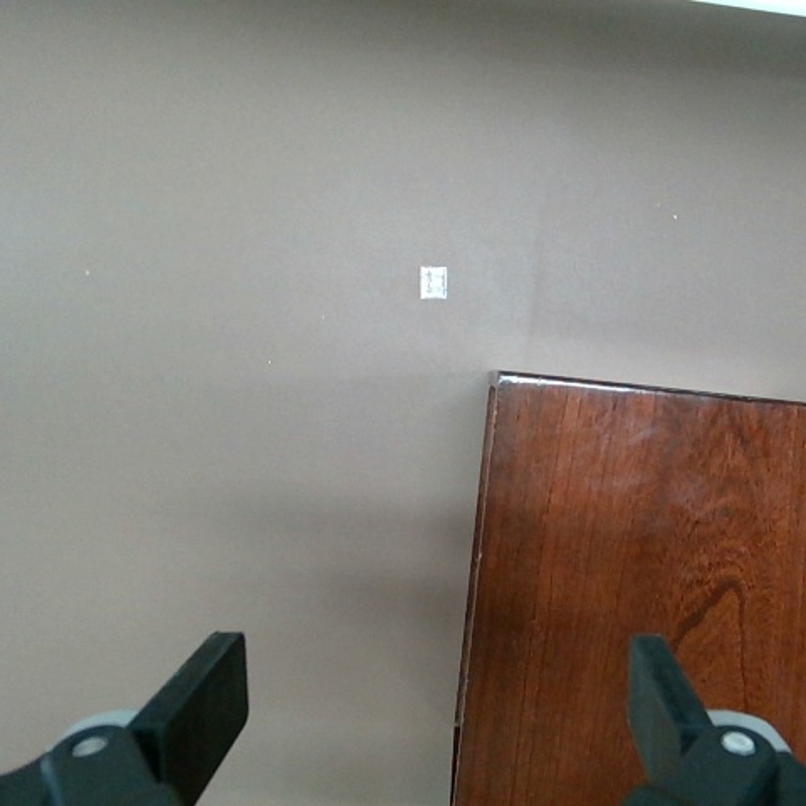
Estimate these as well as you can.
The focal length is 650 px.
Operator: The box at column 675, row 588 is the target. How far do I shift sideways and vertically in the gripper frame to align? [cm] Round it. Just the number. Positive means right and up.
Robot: (13, -7)
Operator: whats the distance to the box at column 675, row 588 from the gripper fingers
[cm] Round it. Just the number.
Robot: 27
